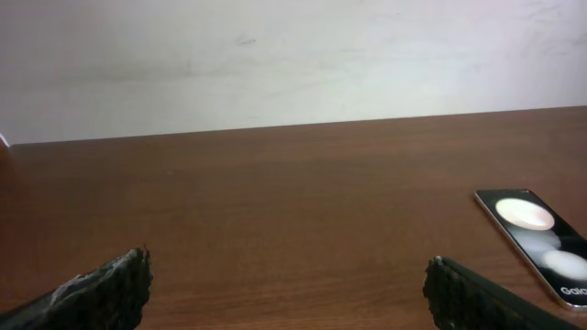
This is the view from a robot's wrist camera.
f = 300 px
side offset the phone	26.9 cm to the right.
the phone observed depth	30.8 cm.
